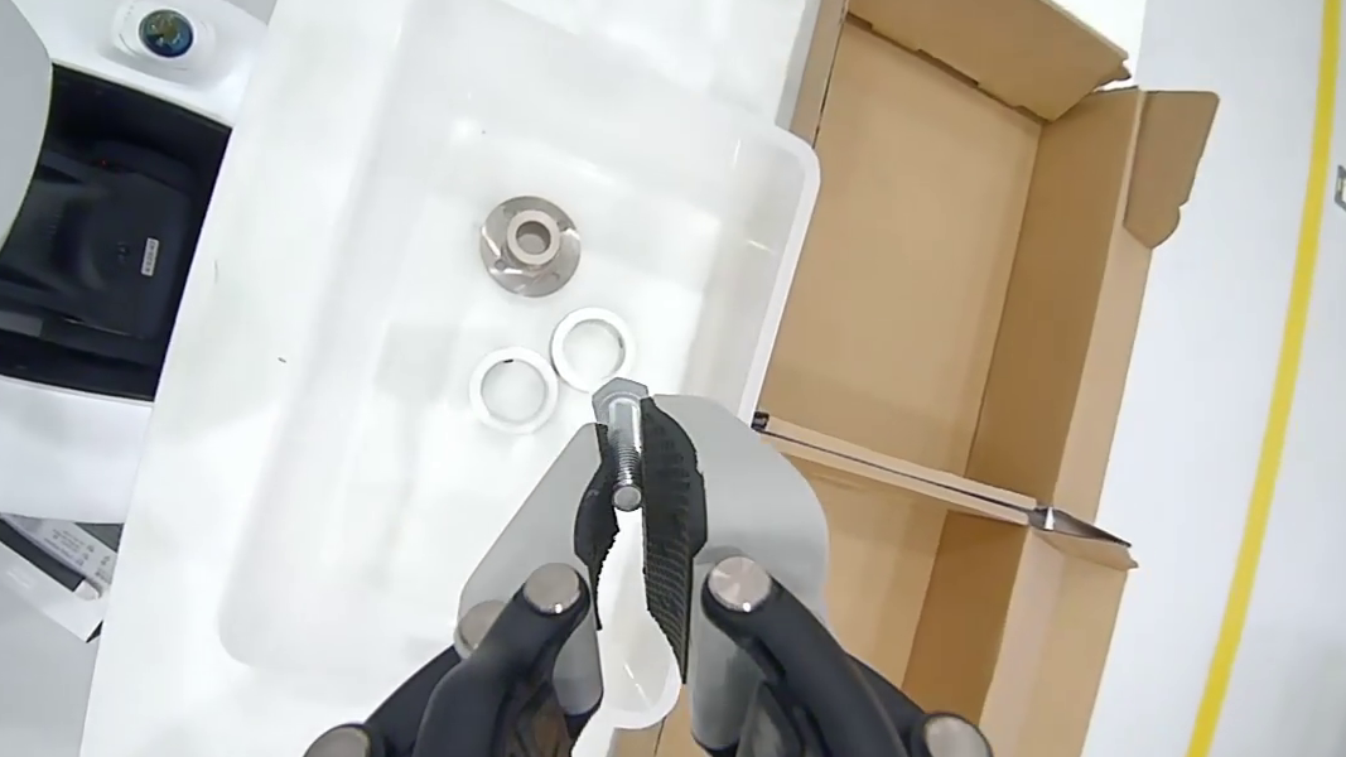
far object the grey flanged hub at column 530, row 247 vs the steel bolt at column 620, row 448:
grey flanged hub
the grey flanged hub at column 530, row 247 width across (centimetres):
5.5
